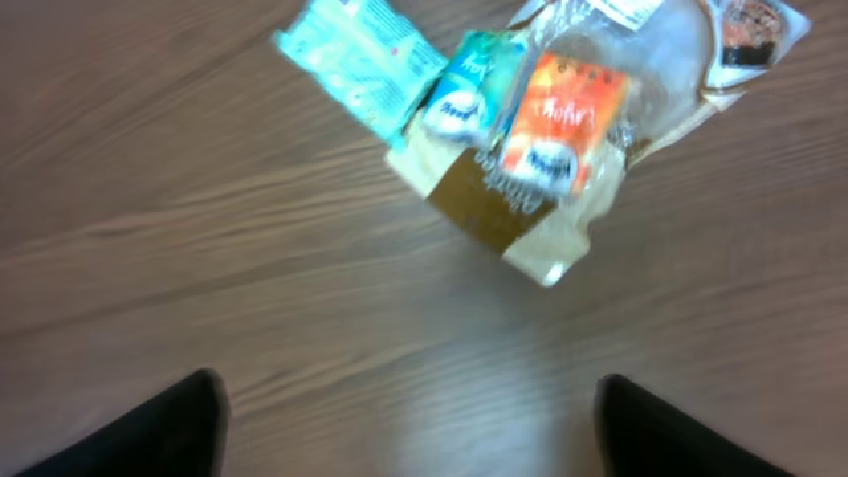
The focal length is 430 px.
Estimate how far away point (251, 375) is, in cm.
37.0
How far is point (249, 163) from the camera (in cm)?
34.1
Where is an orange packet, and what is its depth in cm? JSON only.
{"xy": [575, 93], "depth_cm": 23.8}
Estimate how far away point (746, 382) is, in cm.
30.5
